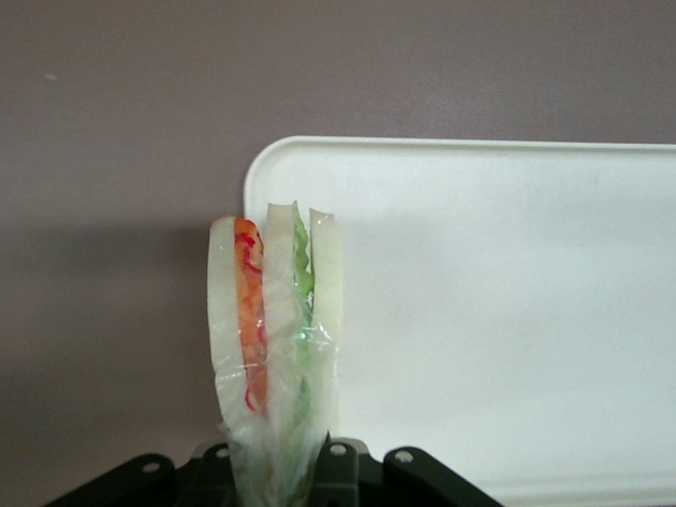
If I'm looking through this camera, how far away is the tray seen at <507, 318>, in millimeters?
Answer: 291
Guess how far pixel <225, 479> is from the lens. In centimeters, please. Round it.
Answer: 11
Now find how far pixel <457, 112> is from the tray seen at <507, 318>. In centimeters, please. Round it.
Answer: 15
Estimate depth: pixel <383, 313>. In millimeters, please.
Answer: 281
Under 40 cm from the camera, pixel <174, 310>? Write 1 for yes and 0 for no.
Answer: 1
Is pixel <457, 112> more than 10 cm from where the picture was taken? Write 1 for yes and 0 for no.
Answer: 1
